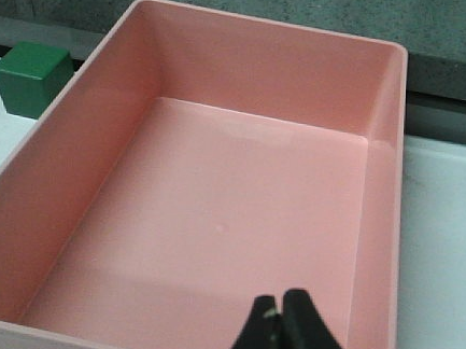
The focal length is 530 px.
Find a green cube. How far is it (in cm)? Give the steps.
Position in the image: (31, 79)
Edges: (4, 106), (52, 47)
Span in the image = √((52 - 4)² + (106 - 47)²) = 76 px
Physical span ≈ 7.0 cm
Distance = focal length · physical span / span in the image = 530 · 7.0 / 76 = 48.8 cm
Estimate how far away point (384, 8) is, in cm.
51.9
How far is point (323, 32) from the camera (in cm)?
45.6
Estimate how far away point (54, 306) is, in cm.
36.4
